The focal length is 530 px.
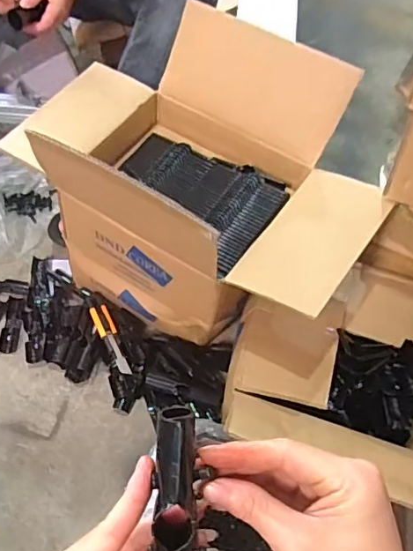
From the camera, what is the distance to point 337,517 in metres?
0.275

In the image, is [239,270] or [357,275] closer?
[239,270]

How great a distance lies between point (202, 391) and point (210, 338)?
10.5cm

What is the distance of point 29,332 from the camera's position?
3.146 ft

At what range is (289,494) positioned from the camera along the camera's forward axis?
319 millimetres

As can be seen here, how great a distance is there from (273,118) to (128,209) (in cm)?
33.1

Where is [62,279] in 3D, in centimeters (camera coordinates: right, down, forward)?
(-28.8, 1.0, 105.0)

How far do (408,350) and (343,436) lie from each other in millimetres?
198

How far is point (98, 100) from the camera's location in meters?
0.966

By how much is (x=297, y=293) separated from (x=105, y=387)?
37.9 centimetres

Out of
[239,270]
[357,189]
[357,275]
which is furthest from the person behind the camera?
[357,275]

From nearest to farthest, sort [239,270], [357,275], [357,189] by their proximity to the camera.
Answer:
[239,270], [357,189], [357,275]

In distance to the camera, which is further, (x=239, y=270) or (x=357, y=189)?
(x=357, y=189)

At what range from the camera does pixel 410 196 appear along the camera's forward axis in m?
0.837

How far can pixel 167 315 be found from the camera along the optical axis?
2.962 feet

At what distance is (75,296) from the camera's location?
1025 millimetres

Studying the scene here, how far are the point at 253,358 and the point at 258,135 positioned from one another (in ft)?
1.220

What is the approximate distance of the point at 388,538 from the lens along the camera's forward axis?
0.272 m

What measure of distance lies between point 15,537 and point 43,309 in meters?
0.430

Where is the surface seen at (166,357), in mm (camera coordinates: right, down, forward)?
(-70, 148, 931)

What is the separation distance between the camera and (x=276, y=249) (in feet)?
2.588

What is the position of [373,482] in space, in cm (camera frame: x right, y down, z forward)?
(8.9, 11.1, 28.0)

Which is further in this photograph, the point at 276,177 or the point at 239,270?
the point at 276,177
